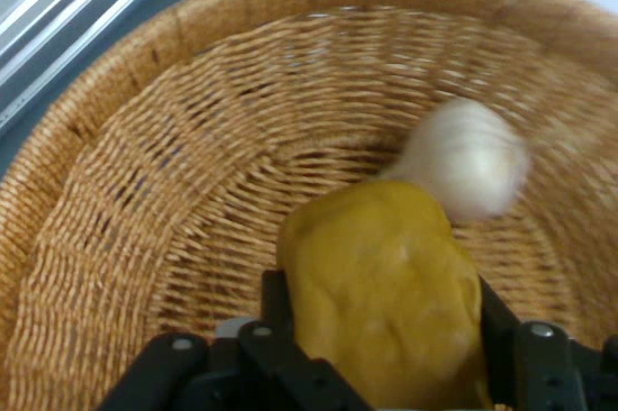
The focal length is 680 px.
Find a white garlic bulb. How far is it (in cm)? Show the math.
Location: (464, 154)
Opposite edges: (414, 130), (517, 192)
Span in the image = sqrt((517 - 414)**2 + (192 - 130)**2) = 120 px
Actual span ~ 4.5 cm
Distance = focal length * actual span / span in the image = 680 * 4.5 / 120 = 25.5 cm
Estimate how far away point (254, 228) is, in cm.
29.4
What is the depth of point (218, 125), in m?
0.298
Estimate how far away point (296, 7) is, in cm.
26.7
